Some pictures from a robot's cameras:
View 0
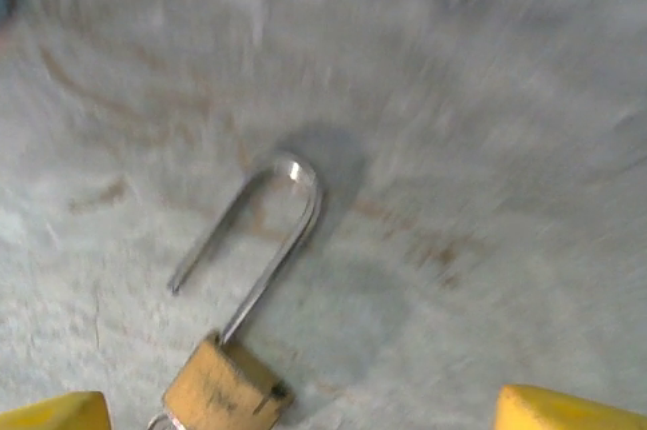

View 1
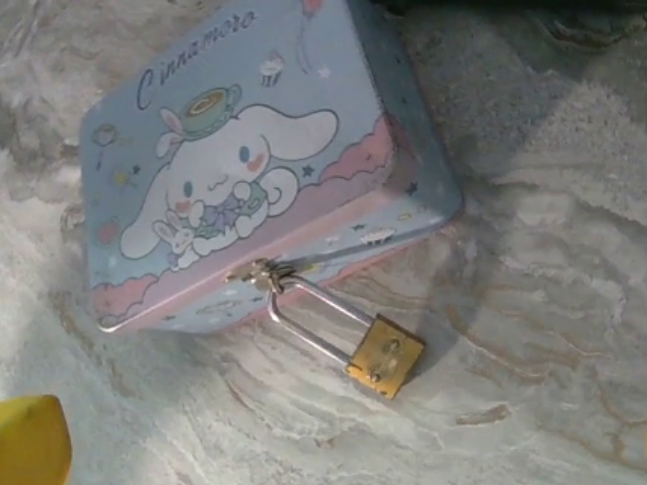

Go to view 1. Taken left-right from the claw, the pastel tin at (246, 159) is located 2 inches left.
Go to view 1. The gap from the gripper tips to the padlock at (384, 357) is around 7 inches.
